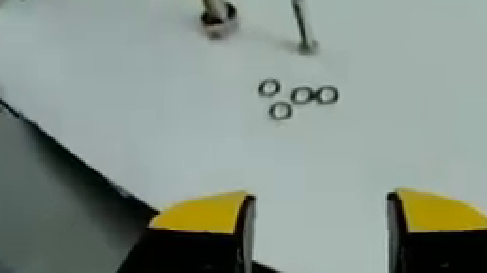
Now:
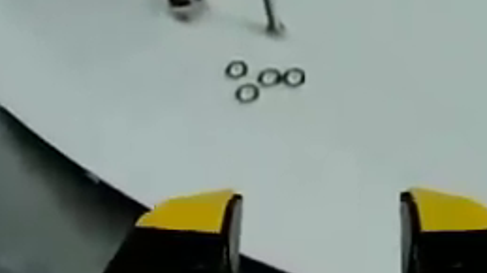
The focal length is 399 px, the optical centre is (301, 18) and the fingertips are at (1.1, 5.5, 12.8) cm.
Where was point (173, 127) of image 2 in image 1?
[205, 144]
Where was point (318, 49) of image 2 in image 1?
[351, 65]
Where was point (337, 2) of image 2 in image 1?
[369, 19]
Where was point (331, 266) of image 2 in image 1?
out of view
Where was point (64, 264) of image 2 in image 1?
out of view
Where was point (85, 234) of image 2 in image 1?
[114, 246]
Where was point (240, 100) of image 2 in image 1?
[273, 118]
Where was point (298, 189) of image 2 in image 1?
[328, 205]
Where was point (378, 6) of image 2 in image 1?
[409, 22]
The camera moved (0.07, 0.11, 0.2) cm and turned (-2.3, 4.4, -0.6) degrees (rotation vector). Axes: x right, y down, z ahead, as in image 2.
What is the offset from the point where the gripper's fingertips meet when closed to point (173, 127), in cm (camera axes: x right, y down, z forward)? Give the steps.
In image 1: (205, 144)
Lens distortion: too large to triangulate
Depth by eye: about 29.3 cm
Right of the camera: about -10.0 cm
Down from the camera: about 8.5 cm
From the fingertips = (right, down, depth) - fingertips = (-10.0, 8.5, 29.3) - (1.1, 5.5, 12.8) = (-11.1, 3.0, 16.5) cm
Between the fingers? no
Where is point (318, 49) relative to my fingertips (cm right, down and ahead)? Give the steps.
In image 1: (351, 65)
Lens distortion: small
Without the rotation = (351, 65) rotated by (2.3, -4.4, 0.6) degrees = (320, 49)
Disparity in x = 320 - 318 = 2 px, too small to triangulate
Depth by eye: about 33.1 cm
Right of the camera = (x - centre x) * depth / focal length = (318 - 301) * 33.1 / 399 = 1.4 cm
Down from the camera = (y - centre y) * depth / focal length = (49 - 18) * 33.1 / 399 = 2.6 cm
From the fingertips = (right, down, depth) - fingertips = (1.4, 2.6, 33.1) - (1.1, 5.5, 12.8) = (0.3, -2.9, 20.3) cm
Between the fingers? no
